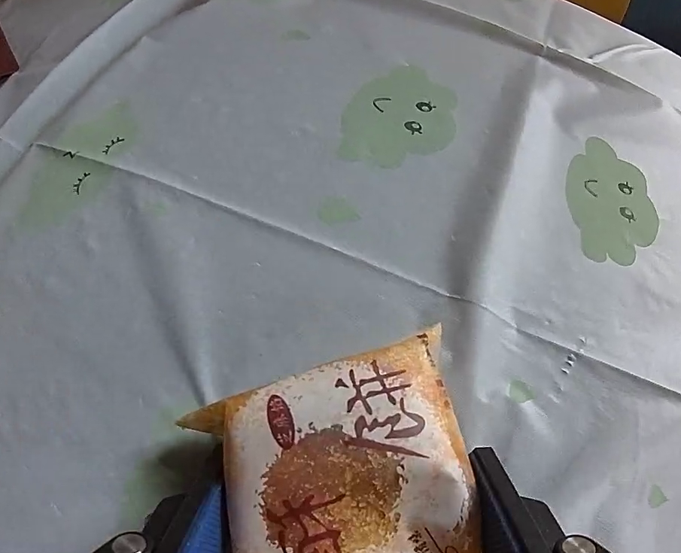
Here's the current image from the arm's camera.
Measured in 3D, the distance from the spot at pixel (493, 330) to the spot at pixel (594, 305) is 4 cm.
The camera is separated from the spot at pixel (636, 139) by 18 cm.
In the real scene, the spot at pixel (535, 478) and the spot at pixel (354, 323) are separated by 7 cm, point to point.
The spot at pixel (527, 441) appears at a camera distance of 12 cm.
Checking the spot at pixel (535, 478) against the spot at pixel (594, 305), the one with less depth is the spot at pixel (535, 478).
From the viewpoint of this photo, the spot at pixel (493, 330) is 13 cm away.
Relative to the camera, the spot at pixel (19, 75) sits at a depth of 21 cm.
